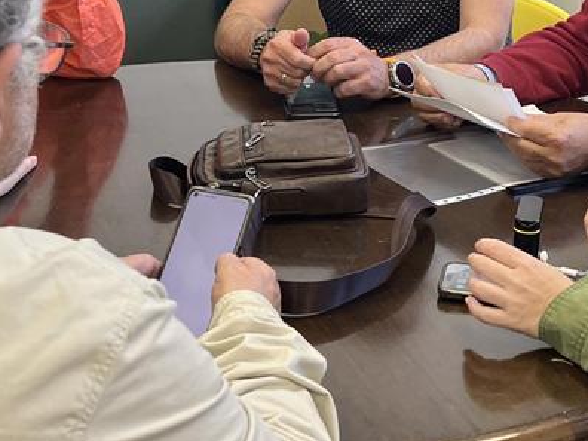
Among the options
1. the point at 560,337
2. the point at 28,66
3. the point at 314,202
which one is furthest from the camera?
the point at 314,202

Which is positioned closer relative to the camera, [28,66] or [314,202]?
[28,66]

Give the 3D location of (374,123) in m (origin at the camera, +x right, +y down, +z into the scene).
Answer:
(0.14, -0.16, 2.02)

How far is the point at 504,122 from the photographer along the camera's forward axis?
180cm

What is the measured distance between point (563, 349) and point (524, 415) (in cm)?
10

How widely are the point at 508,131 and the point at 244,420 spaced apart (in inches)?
37.3

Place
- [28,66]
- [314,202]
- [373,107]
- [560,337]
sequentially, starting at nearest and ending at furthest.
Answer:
[28,66]
[560,337]
[314,202]
[373,107]

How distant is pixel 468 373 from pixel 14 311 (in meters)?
0.57

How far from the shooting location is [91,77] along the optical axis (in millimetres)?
2316

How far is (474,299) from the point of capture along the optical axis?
4.39ft

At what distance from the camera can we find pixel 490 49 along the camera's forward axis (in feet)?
7.96

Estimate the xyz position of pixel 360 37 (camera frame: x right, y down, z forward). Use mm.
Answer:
(149, -410, 2690)

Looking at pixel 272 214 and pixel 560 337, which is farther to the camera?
pixel 272 214

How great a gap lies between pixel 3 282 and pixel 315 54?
135 centimetres

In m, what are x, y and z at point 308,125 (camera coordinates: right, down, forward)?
(0.02, -0.13, 1.71)

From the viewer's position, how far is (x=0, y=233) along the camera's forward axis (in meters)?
0.89

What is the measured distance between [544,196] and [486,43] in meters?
0.78

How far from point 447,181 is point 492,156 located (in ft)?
0.47

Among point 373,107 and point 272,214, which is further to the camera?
point 373,107

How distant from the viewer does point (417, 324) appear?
4.44 feet

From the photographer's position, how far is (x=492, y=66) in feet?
7.05

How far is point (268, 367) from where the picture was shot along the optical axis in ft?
3.57

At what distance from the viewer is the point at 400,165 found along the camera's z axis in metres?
1.81
